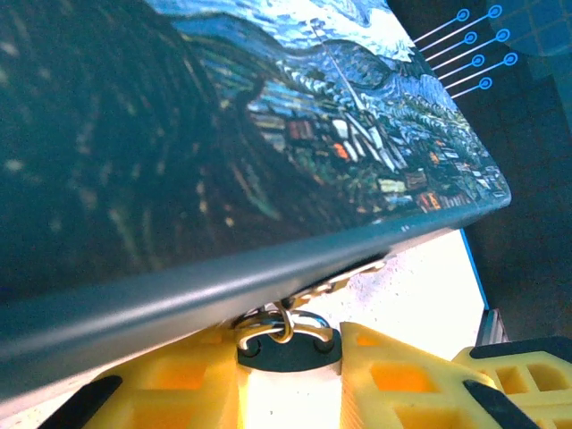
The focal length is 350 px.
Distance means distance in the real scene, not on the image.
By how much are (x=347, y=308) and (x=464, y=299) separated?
0.301 meters

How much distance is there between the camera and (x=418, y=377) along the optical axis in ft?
0.223

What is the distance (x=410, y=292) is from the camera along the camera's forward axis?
332 mm

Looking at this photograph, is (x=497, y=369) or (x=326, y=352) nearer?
(x=326, y=352)

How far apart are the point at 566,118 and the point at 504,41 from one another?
5.60 inches

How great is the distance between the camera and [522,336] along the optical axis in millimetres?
585

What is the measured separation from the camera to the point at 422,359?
6.9cm

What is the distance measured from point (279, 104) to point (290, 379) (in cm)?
5.9

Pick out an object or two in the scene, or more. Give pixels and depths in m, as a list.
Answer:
- thin silvery shackle (288, 320): 0.079 m
- Starry-Night tin (268, 134): 0.058 m
- padlock (288, 351): 0.080 m

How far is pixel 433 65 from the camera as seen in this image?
56.8cm

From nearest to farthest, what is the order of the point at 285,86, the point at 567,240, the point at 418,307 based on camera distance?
1. the point at 285,86
2. the point at 418,307
3. the point at 567,240

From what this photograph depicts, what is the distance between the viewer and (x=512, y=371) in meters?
0.127

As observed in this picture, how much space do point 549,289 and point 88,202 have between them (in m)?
0.684

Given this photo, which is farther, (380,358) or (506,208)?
(506,208)

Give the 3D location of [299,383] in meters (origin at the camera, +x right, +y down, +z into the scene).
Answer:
(0.003, 0.039, 0.080)

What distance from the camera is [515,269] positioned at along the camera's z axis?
568mm

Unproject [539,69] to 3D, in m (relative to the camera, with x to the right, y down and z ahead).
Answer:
(0.364, -0.208, 0.494)

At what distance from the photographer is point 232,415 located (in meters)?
0.068
